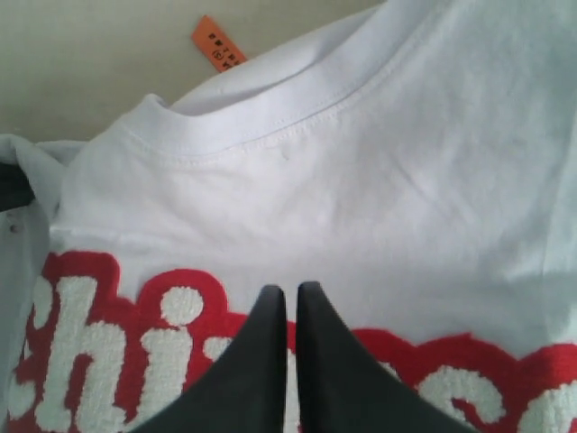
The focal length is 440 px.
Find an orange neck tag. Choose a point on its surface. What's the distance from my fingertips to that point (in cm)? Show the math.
Where the fingertips would meet: at (293, 322), depth ≈ 12.0 cm
Orange neck tag: at (216, 41), depth ≈ 21.6 cm
Forward = object depth − fingertip depth = 21.6 − 12.0 = 9.6 cm
Right of the fingertips ≈ -3.6 cm
Down from the fingertips ≈ -10.9 cm
Straight-line distance = √(forward² + right² + down²) = √(9.6² + (-3.6)² + (-10.9)²) = 15.0 cm
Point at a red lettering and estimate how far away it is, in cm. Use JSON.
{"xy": [107, 360], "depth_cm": 18.0}
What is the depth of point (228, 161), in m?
0.17
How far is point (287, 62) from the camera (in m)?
0.16
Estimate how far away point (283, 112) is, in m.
0.17
